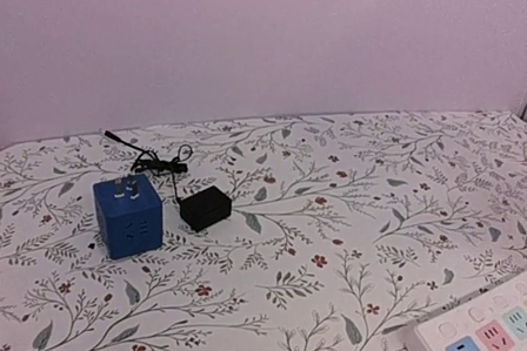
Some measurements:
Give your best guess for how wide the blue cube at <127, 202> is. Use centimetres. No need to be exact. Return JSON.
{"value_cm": 6}
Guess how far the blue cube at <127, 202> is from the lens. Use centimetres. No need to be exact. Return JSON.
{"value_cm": 38}
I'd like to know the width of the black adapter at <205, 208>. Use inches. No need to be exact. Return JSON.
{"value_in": 2}
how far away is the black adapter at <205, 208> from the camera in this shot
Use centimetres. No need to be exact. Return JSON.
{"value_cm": 44}
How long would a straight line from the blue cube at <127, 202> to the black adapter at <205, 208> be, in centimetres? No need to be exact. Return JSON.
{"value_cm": 9}
